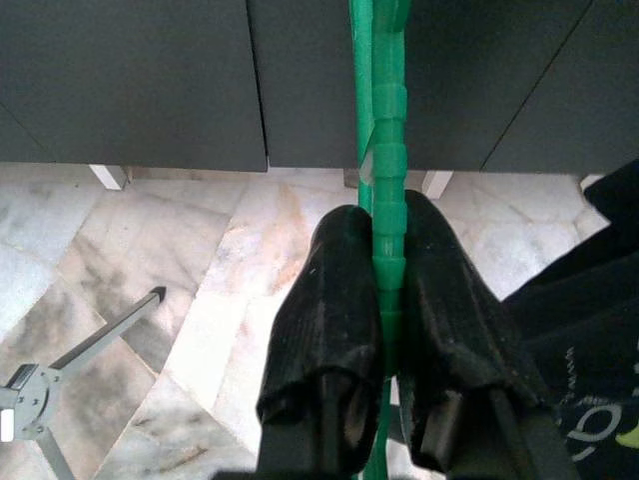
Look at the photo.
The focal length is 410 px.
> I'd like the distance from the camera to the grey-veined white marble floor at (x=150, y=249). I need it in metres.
roughly 0.901 m
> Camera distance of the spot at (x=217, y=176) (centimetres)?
roughly 98.7 cm
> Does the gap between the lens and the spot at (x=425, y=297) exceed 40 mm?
yes
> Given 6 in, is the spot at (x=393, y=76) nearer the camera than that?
yes
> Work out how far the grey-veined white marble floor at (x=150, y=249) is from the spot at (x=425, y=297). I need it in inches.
roughly 36.6 in
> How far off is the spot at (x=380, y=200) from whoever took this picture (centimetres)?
roughly 6.9 cm
